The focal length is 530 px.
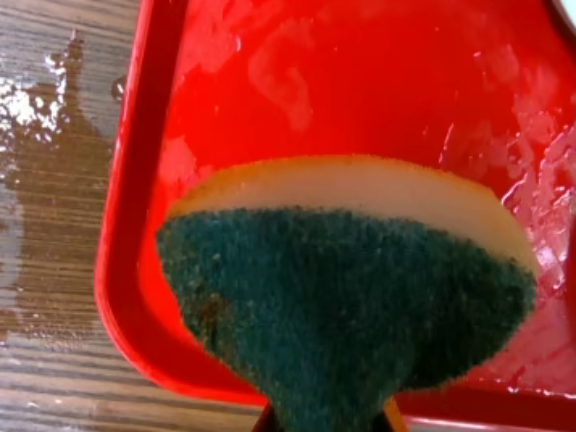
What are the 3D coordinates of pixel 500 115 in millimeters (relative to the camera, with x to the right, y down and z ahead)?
(91, -43, 219)

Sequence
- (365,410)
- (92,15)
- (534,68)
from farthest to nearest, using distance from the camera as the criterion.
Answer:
(534,68), (92,15), (365,410)

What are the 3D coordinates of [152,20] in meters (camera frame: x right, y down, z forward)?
(-0.046, -0.067, 0.185)

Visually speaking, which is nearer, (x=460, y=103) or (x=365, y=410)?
(x=365, y=410)

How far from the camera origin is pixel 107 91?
0.201m

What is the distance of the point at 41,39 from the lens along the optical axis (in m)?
0.196

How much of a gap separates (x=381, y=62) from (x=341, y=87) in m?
0.019

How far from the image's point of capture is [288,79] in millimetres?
206

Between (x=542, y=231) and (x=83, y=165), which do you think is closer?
(x=83, y=165)

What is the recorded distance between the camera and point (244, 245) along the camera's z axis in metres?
0.070

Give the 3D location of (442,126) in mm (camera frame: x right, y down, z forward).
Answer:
(65, -38, 217)

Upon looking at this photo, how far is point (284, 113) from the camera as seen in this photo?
8.20 inches

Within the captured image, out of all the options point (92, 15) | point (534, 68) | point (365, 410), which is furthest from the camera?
point (534, 68)

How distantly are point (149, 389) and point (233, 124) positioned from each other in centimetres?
11.5

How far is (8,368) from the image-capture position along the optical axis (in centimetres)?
21.3

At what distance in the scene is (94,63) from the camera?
19.9 centimetres

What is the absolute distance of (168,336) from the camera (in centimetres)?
21.4

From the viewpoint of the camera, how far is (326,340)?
0.228 ft

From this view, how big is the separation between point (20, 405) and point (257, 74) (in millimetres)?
162

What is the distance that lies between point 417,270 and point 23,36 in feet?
0.598

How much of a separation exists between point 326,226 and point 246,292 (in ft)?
0.047

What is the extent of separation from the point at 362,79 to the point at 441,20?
0.133 ft
